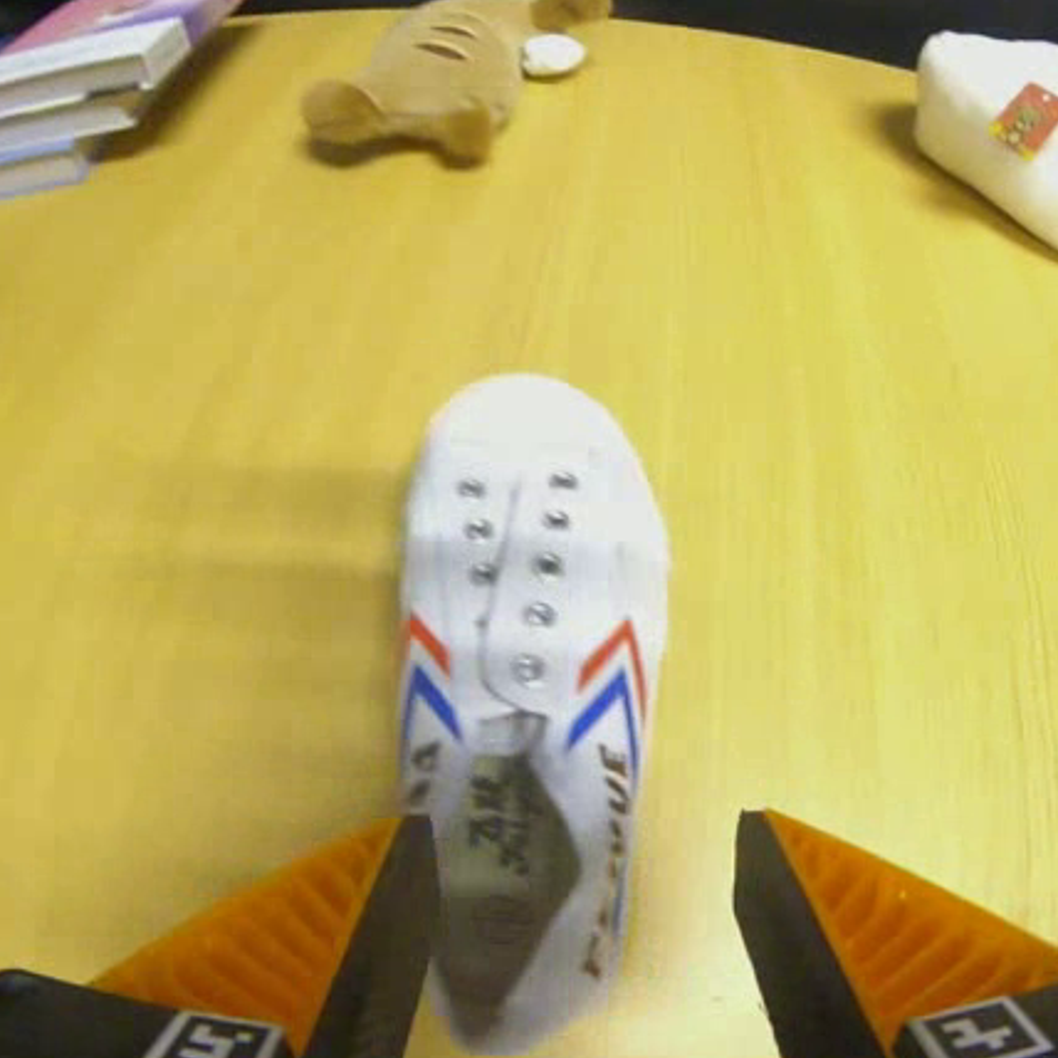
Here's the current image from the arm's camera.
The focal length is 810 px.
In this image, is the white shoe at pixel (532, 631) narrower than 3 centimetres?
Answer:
no
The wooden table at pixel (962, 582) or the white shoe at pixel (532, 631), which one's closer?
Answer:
the white shoe
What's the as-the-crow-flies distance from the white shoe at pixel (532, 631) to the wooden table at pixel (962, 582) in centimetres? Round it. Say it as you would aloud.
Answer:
eighteen centimetres
